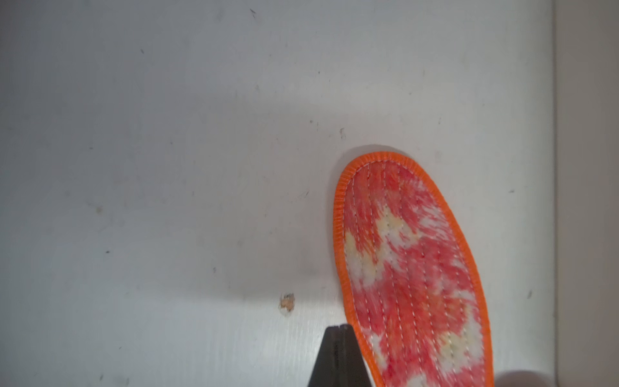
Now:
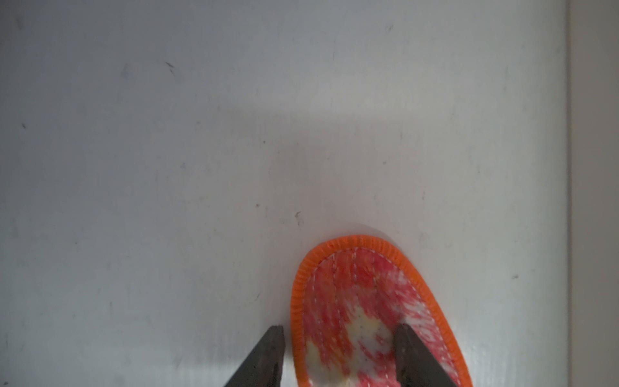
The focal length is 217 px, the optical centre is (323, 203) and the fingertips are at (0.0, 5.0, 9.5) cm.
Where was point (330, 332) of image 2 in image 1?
[364, 225]
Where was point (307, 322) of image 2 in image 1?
[347, 216]
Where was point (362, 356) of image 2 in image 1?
[387, 249]
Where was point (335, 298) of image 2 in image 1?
[368, 198]
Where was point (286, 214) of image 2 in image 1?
[332, 129]
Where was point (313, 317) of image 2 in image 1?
[352, 212]
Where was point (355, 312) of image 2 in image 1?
[384, 211]
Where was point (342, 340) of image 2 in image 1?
[373, 233]
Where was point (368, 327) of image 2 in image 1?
[394, 225]
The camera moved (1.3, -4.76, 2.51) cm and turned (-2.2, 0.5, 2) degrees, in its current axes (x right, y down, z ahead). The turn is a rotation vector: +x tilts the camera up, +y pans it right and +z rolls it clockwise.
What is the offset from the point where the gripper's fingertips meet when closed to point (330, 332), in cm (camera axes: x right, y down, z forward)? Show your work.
Same point in image 1: (364, 225)
Lens distortion: small
With the camera's turn undone = (364, 225) rotated by (2.2, -0.5, -2) degrees = (363, 215)
Shift in y = 215 - 332 = -117 px
Pixels from centre = 215 - 203 = 12 px
Depth = (focal length × move down - pixels from centre × move ahead) / shift = (217 × (-4.76) - 12 × 2.51) / (-117) = (-1032.92 - 30.12) / (-117) = -1063.04 / (-117) = 9.1 cm
Right of the camera ≈ 0.3 cm
Down from the camera ≈ 5.0 cm
Offset = (right, down, depth) - fingertips = (0.3, 5.0, 9.1) - (0.0, 5.0, 9.5) = (0.3, 0.0, -0.4) cm
Between the fingers? yes
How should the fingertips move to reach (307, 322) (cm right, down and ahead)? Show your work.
Same point in image 1: (347, 216)
Lens distortion: small
With the camera's turn undone = (347, 216) rotated by (2.2, -0.5, -2) degrees = (345, 207)
Shift in y = 207 - 322 = -115 px
Pixels from centre = 207 - 203 = 4 px
Depth = (focal length × move down - pixels from centre × move ahead) / shift = (217 × (-4.76) - 4 × 2.51) / (-115) = (-1032.92 - 10.04) / (-115) = -1042.96 / (-115) = 9.1 cm
Right of the camera ≈ -0.7 cm
Down from the camera ≈ 4.6 cm
Offset = (right, down, depth) - fingertips = (-0.7, 4.6, 9.1) - (0.0, 5.0, 9.5) = (-0.7, -0.4, -0.4) cm
Between the fingers? yes
